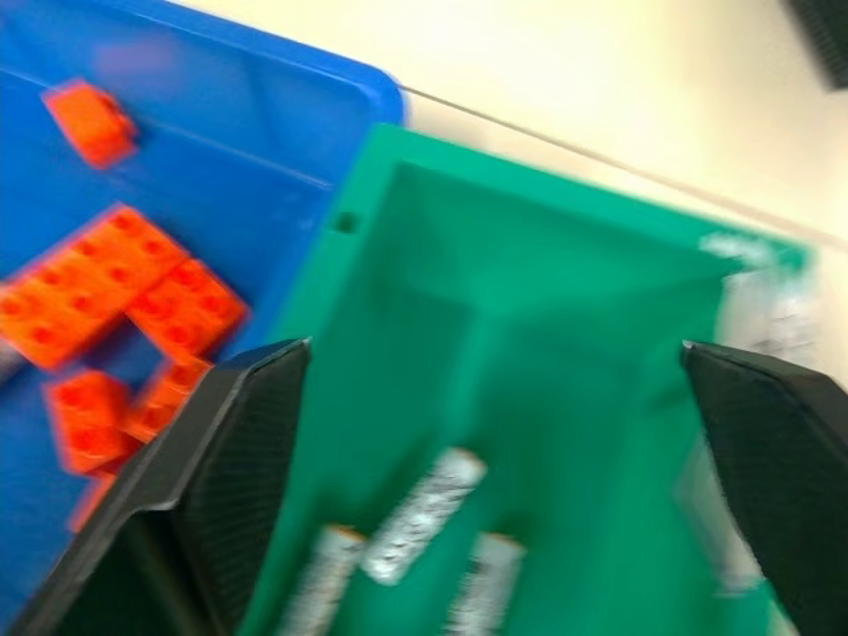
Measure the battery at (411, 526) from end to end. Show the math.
Real span ≈ 5.3 cm
Edges: (372, 575), (471, 454)
Apparent span = sqrt((471 - 372)^2 + (575 - 454)^2) = 156 px
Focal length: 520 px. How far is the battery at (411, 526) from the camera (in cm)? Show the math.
Distance from the camera = focal length * real span / apparent span = 520 * 5.3 / 156 = 17.7 cm
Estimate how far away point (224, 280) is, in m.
0.213
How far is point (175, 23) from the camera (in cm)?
18.3
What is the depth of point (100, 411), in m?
0.178
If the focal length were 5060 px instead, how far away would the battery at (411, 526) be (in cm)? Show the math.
Distance from the camera = focal length * real span / apparent span = 5060 * 5.3 / 156 = 171.9 cm
